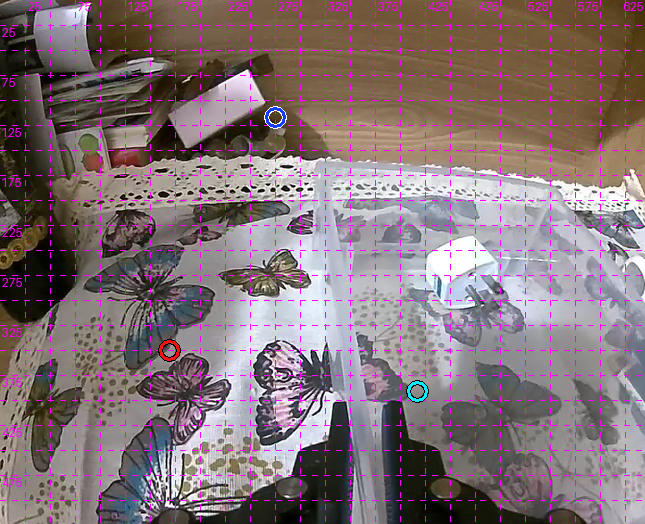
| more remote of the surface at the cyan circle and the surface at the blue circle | The surface at the blue circle. |
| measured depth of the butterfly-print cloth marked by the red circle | 19.9 cm. |
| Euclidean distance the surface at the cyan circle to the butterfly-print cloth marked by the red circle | 13.8 cm. |
